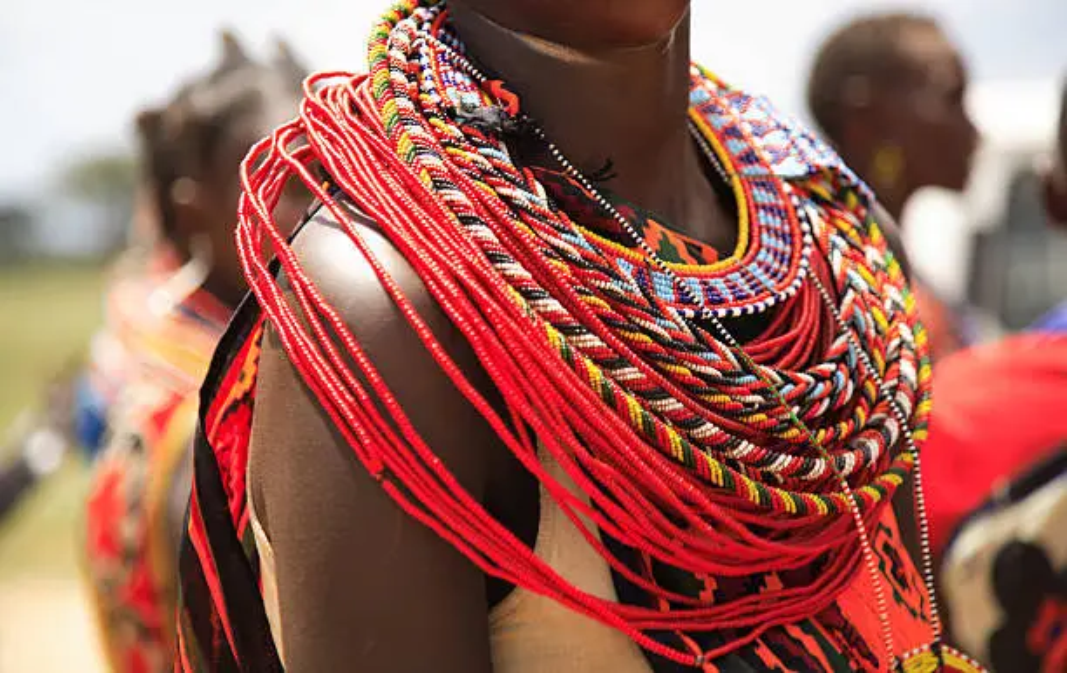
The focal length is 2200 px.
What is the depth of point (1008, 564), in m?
1.973
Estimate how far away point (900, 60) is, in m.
2.853
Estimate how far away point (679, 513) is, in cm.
137.6
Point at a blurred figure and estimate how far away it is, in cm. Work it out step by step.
Position in the image: (898, 126)
Opposite edges: (870, 18), (954, 349)
Size in the image = √((954 − 870)² + (349 − 18)²) = 341 px
True size ≈ 44.0 cm
Depth = focal length × true size / size in the image = 2200 × 44.0 / 341 = 283.9 cm
